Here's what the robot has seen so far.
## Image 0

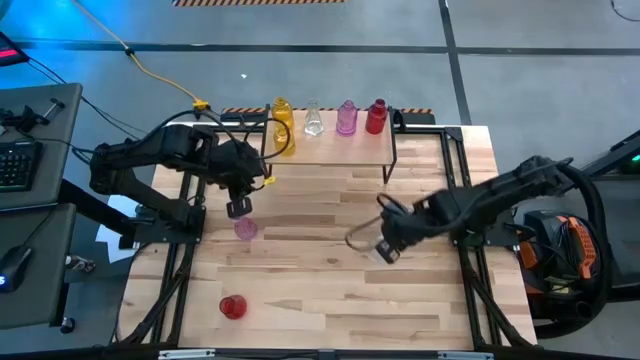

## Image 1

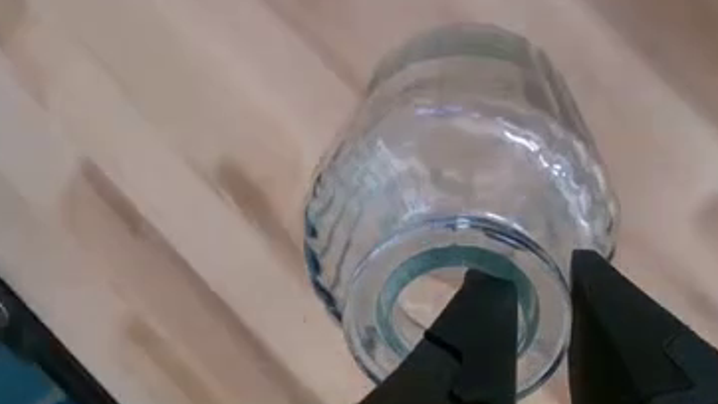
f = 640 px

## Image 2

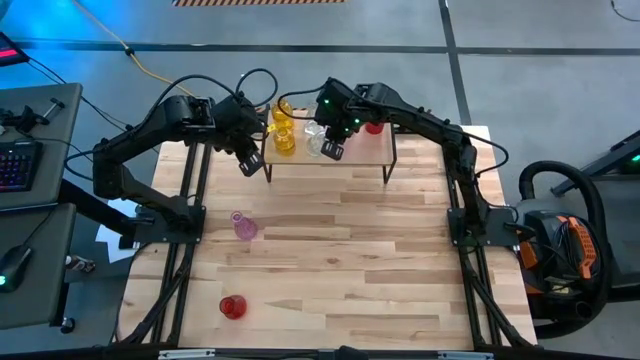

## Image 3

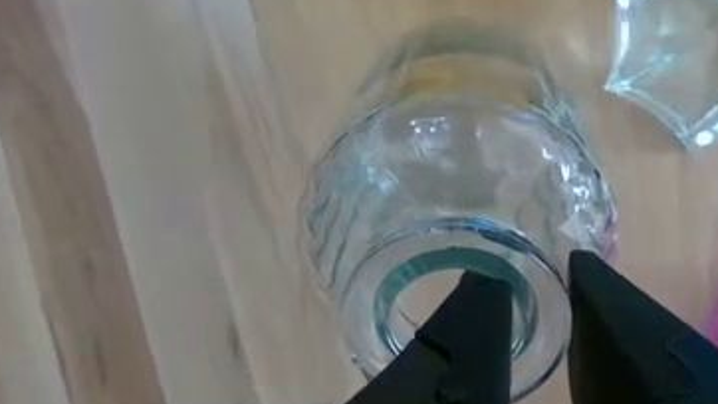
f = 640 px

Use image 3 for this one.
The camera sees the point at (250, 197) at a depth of thirty-five centimetres.
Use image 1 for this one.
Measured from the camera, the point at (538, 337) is nine centimetres away.
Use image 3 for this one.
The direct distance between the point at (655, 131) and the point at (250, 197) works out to twenty-two centimetres.
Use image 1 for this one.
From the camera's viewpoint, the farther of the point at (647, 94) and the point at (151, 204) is the point at (151, 204).
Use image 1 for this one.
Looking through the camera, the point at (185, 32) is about thirty-two centimetres away.
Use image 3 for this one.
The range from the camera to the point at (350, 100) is twenty centimetres.
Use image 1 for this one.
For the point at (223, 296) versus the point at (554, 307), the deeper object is the point at (223, 296).
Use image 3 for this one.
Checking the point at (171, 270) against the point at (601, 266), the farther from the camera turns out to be the point at (171, 270).
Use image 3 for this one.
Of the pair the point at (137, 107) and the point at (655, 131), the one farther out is the point at (137, 107).
